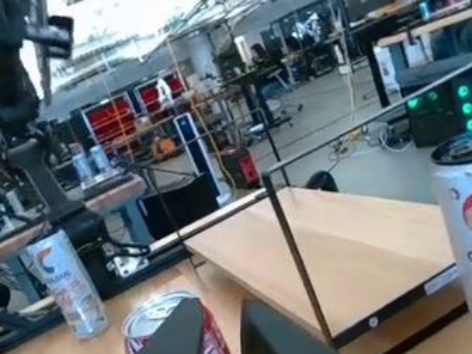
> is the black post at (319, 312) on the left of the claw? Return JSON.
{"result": false}
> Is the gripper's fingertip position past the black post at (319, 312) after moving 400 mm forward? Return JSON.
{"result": true}
